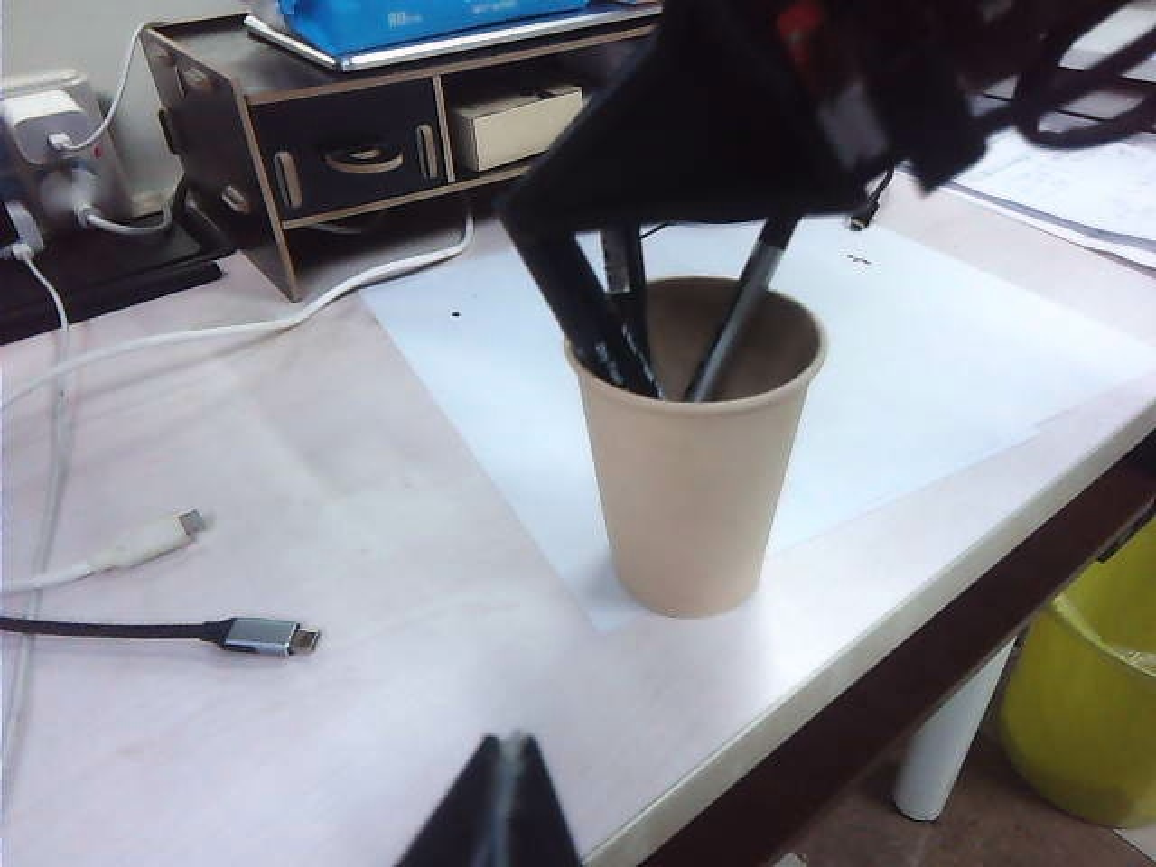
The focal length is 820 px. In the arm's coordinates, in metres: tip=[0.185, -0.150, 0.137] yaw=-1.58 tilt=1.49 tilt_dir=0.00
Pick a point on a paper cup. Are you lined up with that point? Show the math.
Paper cup: pixel (692, 474)
Going straight down, the gripper lands: below the image
Offset right in the image: about 0.032 m
Offset up in the image: about 0.125 m
Image right, in the arm's axes = (cos(yaw), sin(yaw)) = (cos(-1.58), sin(-1.58)) = (-0.009, -1.000)
Image up, in the arm's axes = (-sin(yaw), cos(yaw)) = (1.000, -0.009)
Move = offset right * image right + offset up * image up = 0.032 * (-0.009, -1.000) + 0.125 * (1.000, -0.009) = (0.125, -0.033) m
Target = tip + move = (0.185, -0.150) + (0.125, -0.033) = (0.310, -0.183) m
Length of the move = sqrt(0.125^2 + (-0.033)^2) = 0.129 m
Lined up (within 0.02 m)? 0.129 >= 0.02, so no
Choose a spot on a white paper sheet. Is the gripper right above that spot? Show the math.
White paper sheet: pixel (949, 360)
Going straight down, the gripper lands: below the image
Offset right in the image: about 0.167 m
Offset up in the image: about 0.290 m
Image right, in the arm's axes = (cos(yaw), sin(yaw)) = (cos(-1.58), sin(-1.58)) = (-0.009, -1.000)
Image up, in the arm's axes = (-sin(yaw), cos(yaw)) = (1.000, -0.009)
Move = offset right * image right + offset up * image up = 0.167 * (-0.009, -1.000) + 0.290 * (1.000, -0.009) = (0.288, -0.170) m
Target = tip + move = (0.185, -0.150) + (0.288, -0.170) = (0.473, -0.320) m
Length of the move = sqrt(0.288^2 + (-0.170)^2) = 0.334 m
Lined up (within 0.02 m)? 0.334 >= 0.02, so no
